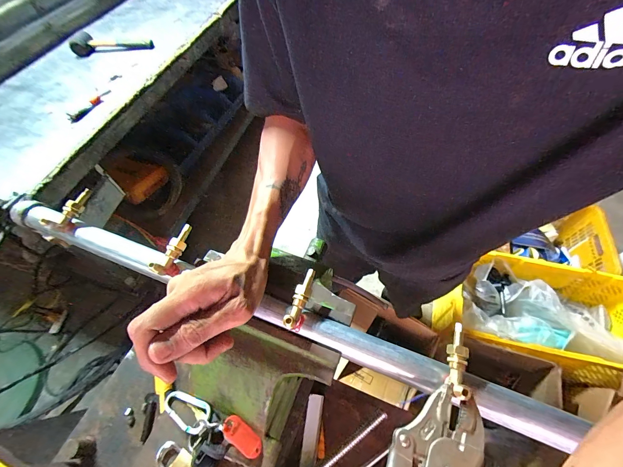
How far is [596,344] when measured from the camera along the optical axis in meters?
0.911

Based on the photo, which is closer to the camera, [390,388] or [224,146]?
[390,388]

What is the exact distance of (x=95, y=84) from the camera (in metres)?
1.035

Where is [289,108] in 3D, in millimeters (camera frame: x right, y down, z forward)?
(-28, -160, 369)

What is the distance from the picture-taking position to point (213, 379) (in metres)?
0.302

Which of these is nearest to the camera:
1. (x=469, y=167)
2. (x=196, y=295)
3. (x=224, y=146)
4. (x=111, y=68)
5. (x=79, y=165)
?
(x=196, y=295)

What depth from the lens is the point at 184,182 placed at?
1.432 metres

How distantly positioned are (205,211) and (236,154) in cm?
43.6

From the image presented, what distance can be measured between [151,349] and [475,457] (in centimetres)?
25.8

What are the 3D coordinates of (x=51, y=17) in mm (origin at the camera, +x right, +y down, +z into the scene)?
(-1052, -876, 1169)

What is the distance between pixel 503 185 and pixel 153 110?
1.216m

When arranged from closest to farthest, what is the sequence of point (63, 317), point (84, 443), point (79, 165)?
point (84, 443) → point (79, 165) → point (63, 317)

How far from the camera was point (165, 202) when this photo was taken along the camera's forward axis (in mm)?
1374

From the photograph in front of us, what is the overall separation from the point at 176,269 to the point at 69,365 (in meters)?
1.276

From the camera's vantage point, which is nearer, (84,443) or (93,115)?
(84,443)

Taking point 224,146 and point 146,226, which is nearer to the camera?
point 146,226

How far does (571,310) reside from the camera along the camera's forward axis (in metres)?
1.060

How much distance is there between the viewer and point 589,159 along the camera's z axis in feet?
0.609

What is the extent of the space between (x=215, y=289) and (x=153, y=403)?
37.0 cm

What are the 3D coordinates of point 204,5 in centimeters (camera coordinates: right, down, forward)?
(-50.6, -108.1, 136.4)

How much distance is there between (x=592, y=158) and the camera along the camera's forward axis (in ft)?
0.605

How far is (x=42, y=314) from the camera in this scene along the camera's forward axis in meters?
1.272

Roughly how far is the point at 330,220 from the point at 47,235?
46.5cm
